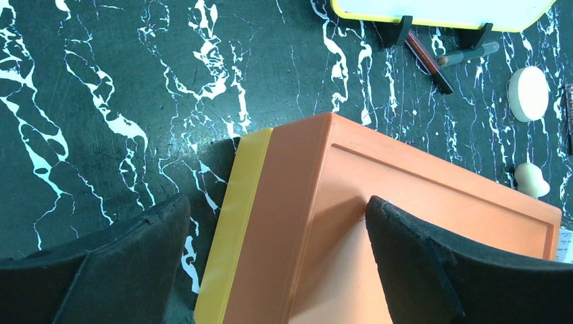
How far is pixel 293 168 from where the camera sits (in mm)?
156

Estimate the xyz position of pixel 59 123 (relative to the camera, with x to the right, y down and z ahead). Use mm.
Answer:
(-164, -31, 213)

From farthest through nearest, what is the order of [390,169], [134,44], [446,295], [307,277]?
[134,44]
[390,169]
[307,277]
[446,295]

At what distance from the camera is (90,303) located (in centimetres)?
7.0

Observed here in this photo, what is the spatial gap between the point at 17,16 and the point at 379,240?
276mm

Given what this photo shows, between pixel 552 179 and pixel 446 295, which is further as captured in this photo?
pixel 552 179

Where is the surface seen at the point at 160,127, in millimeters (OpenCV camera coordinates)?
(-101, -31, 242)

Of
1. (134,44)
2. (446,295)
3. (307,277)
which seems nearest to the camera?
(446,295)

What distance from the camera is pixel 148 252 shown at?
10.1 cm

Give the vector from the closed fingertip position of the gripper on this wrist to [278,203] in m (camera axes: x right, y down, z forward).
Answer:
(0.001, 0.004, 0.013)

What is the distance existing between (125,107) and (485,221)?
0.909ft

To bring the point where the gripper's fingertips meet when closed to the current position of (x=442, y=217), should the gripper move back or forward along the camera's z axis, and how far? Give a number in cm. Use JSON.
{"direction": "forward", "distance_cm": 2.8}

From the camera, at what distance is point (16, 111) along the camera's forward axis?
0.664 feet

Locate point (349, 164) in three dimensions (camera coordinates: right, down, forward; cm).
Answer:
(3.4, 0.0, 14.4)

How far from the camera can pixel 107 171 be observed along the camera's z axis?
227 millimetres

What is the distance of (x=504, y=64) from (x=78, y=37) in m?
0.55

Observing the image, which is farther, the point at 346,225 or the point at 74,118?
the point at 74,118

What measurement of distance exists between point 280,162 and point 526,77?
0.49m

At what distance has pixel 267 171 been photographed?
0.19m

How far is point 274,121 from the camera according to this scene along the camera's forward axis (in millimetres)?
286

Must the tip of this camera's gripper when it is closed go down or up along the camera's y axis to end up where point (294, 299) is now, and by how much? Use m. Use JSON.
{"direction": "down", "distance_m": 0.043}

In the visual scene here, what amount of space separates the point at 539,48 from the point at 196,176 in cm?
60.2

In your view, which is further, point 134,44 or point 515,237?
point 134,44

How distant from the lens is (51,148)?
8.31 inches

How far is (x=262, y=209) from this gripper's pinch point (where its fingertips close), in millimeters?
32

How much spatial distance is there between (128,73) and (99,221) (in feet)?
0.39

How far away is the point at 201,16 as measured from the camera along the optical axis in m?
0.26
